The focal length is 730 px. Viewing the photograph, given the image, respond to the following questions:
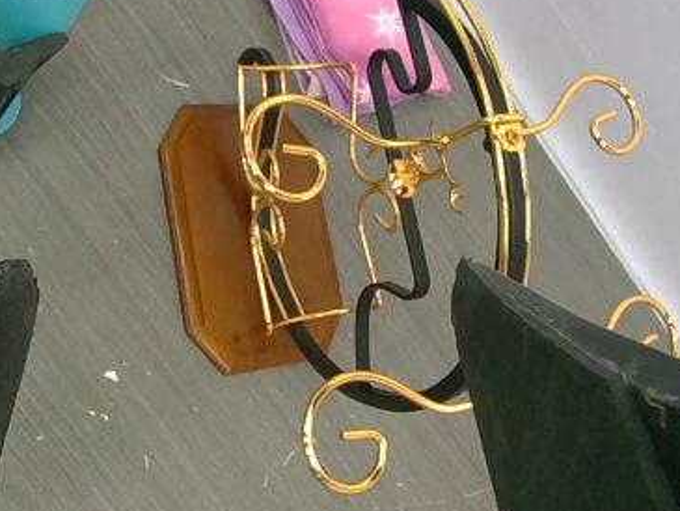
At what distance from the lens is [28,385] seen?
48.2 cm

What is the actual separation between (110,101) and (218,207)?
0.120 meters

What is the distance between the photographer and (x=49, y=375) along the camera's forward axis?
49.1 cm

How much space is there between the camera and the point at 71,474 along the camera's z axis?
487mm

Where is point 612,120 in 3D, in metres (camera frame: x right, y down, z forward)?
(0.273, -0.138, 0.765)

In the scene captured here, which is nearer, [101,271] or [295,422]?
[101,271]

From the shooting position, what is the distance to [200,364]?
1.808 feet

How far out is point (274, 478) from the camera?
566 millimetres

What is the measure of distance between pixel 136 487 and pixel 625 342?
0.466 meters

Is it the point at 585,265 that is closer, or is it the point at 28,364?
the point at 28,364

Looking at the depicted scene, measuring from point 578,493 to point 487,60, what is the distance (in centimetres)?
29.0

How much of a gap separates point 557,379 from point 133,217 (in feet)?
1.575

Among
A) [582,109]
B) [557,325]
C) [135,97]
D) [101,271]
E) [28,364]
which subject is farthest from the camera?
[582,109]

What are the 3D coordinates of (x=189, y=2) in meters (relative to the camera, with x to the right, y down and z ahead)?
(-0.130, -0.218, 0.607)

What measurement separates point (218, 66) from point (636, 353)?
557 millimetres

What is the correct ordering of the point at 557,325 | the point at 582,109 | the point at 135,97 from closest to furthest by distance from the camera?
the point at 557,325 < the point at 135,97 < the point at 582,109

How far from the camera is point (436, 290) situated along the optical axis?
2.255 feet

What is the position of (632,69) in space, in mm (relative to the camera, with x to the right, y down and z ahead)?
(279, -179, 723)

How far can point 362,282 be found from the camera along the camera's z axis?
0.644m

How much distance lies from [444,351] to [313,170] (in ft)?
0.663

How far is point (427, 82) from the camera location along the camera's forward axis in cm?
39.6

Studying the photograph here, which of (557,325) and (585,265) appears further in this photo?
(585,265)

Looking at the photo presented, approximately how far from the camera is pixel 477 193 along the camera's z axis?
73.9cm
